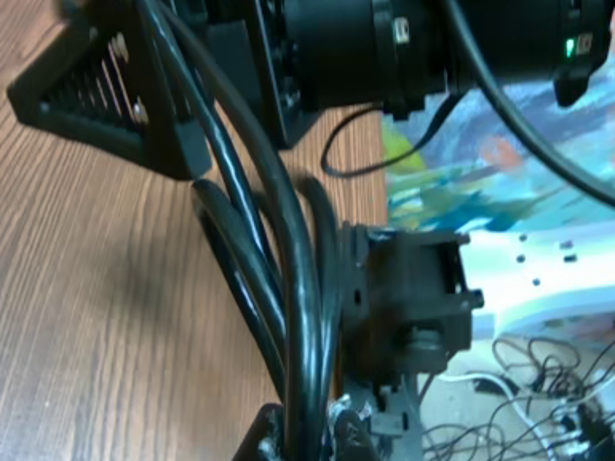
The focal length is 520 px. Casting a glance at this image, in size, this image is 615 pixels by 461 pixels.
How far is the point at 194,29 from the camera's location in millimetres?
170

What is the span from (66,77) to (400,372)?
0.263 meters

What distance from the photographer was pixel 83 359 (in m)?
0.409

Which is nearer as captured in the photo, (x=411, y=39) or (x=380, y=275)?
(x=411, y=39)

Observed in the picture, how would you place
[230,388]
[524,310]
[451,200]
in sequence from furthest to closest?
[451,200]
[230,388]
[524,310]

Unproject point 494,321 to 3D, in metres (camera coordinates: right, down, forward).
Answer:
(0.118, 0.058, 0.322)

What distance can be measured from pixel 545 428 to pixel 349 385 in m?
1.249

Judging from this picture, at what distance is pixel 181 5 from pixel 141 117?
38 millimetres

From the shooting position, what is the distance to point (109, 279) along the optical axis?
454mm

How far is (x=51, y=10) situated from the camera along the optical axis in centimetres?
63.1

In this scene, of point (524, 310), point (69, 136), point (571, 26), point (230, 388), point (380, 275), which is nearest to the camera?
point (571, 26)

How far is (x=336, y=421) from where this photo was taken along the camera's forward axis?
0.279 feet

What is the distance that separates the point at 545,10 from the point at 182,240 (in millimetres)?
395

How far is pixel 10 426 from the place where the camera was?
36.8 cm

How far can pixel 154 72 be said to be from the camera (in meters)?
0.162

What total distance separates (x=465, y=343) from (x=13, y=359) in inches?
13.14

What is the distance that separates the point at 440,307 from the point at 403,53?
0.607ft

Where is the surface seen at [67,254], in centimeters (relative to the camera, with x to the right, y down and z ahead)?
(-20.9, 2.1, 45.7)

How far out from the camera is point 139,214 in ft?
1.647

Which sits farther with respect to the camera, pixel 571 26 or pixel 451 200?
pixel 451 200

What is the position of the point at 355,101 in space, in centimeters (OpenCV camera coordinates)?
(1.8, -4.9, 19.9)

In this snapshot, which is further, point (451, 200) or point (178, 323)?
point (451, 200)

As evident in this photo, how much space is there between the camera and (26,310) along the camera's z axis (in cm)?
42.0
